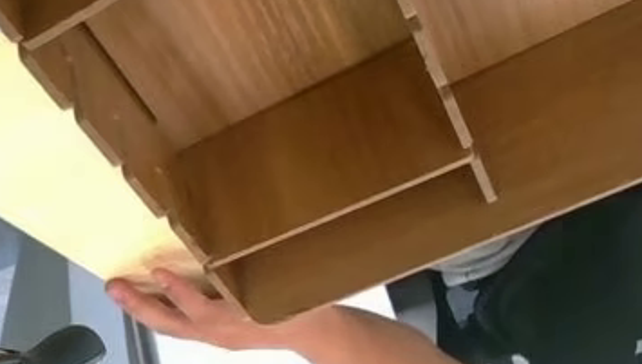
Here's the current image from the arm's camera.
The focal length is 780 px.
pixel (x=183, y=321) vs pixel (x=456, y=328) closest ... pixel (x=183, y=321)
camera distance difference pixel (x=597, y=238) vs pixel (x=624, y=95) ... 65.1 centimeters
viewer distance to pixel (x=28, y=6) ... 21.6 centimeters
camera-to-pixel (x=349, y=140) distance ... 27.3 centimeters
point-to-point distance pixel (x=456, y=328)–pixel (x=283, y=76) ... 81.8 centimeters
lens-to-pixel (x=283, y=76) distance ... 28.4 centimeters
